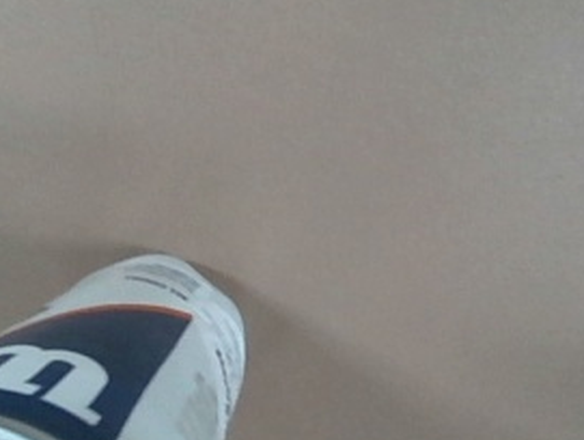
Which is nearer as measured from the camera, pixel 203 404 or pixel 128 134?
pixel 203 404

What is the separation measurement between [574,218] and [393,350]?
0.284ft

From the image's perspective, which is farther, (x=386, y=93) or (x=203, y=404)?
(x=386, y=93)

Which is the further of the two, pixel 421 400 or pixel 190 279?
pixel 421 400

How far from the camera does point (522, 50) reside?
320 mm

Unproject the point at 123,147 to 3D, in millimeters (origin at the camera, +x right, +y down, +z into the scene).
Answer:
(-67, -29, 332)

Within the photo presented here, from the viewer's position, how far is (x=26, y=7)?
1.077 ft

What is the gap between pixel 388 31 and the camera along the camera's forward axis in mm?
322

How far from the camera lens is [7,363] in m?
0.170

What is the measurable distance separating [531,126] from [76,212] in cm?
18.2

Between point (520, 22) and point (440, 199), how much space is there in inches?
2.86

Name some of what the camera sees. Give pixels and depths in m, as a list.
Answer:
- tennis can (61, 382): 0.164 m

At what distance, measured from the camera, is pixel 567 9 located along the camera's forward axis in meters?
0.317

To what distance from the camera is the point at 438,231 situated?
1.078ft

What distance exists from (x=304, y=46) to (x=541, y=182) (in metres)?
0.105

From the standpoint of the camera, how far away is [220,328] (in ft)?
0.956

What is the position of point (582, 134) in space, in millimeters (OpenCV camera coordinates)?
(110, -32, 322)

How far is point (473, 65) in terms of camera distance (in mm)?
321
